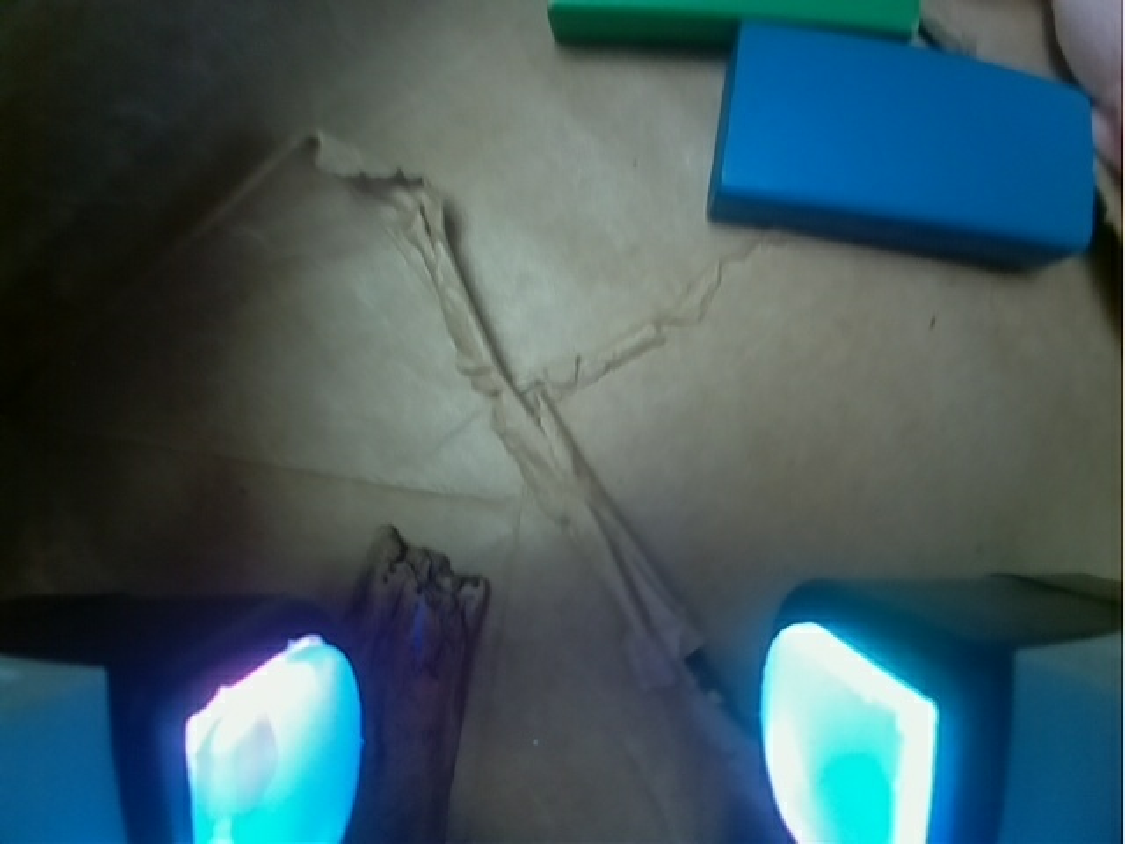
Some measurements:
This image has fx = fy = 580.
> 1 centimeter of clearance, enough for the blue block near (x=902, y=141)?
Nope.
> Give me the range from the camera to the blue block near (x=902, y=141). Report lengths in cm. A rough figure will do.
About 9 centimeters.
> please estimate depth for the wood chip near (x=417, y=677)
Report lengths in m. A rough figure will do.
Close to 0.10 meters.
